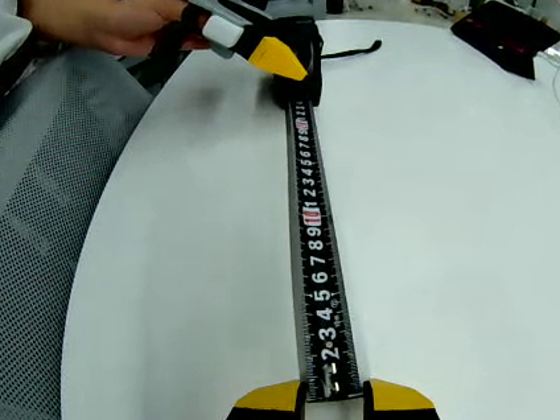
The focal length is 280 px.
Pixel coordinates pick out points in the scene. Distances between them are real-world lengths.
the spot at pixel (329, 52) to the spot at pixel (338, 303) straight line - 0.36 m.
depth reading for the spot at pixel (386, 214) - 0.17 m.
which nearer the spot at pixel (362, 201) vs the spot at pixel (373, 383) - The spot at pixel (373, 383).
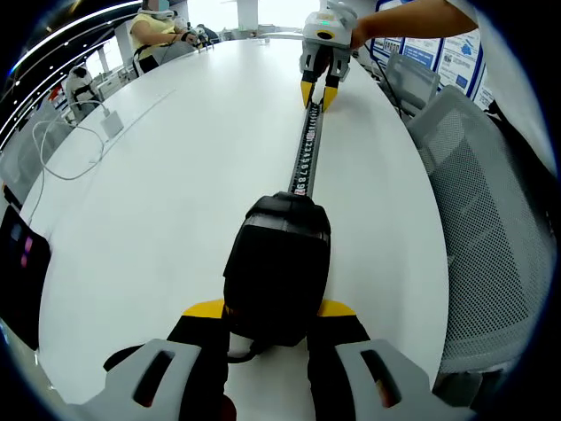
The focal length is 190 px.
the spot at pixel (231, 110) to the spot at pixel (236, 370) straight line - 0.37 m.
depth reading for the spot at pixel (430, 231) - 0.18 m.
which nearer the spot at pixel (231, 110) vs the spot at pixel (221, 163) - The spot at pixel (221, 163).
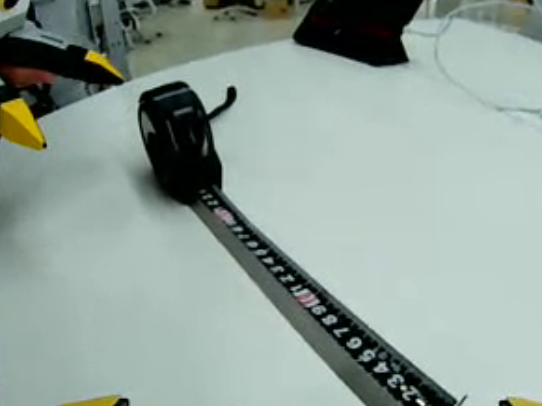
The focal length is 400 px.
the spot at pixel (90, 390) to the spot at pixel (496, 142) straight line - 0.40 m.
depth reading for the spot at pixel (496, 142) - 0.35 m.
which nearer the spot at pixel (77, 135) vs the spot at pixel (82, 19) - The spot at pixel (77, 135).
